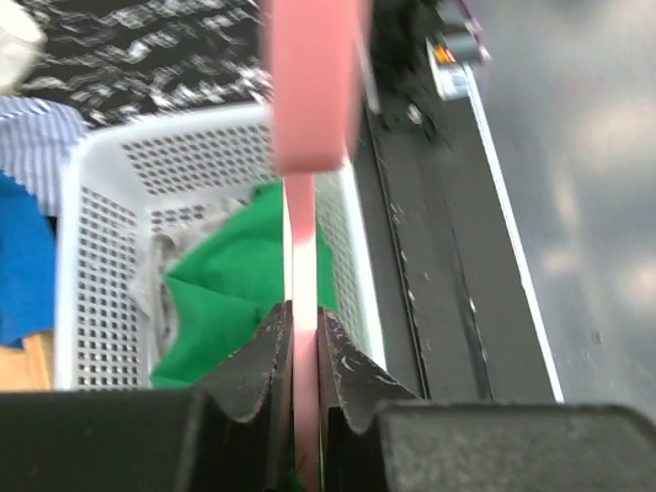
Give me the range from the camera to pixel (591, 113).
Depth: 56.6 cm.
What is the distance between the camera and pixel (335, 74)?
The depth is 7.9 cm.
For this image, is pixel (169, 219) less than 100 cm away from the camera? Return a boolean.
True
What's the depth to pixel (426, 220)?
The camera is 52.6 cm from pixel (426, 220).
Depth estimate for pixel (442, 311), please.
That's 49.5 cm.
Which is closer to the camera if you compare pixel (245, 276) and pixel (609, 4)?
Should be pixel (245, 276).
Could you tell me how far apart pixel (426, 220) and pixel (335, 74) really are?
About 45.9 cm.
